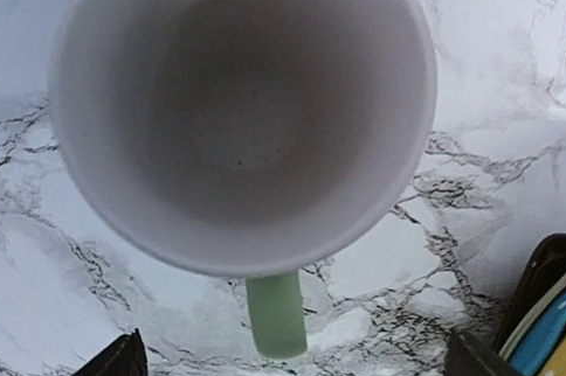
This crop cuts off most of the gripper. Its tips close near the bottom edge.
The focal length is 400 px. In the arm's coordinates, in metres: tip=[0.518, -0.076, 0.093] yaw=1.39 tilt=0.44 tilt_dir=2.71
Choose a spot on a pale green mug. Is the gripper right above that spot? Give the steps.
Pale green mug: at (242, 81)
Spot straight below the gripper: (292, 352)
Error right in the image ≈ -0.012 m
Error up in the image ≈ 0.085 m
Image right, in the arm's axes = (cos(yaw), sin(yaw)) = (cos(1.39), sin(1.39)) = (0.180, 0.984)
Image up, in the arm's axes = (-sin(yaw), cos(yaw)) = (-0.984, 0.180)
Move = error right × image right + error up × image up = -0.012 × (0.180, 0.984) + 0.085 × (-0.984, 0.180) = (-0.086, 0.003) m
New position = tip + move = (0.518, -0.076) + (-0.086, 0.003) = (0.432, -0.073) m
Distance to move = √((-0.086)² + 0.003²) = 0.086 m
Lined up (within 0.02 m)? 0.086 ≥ 0.02, so no
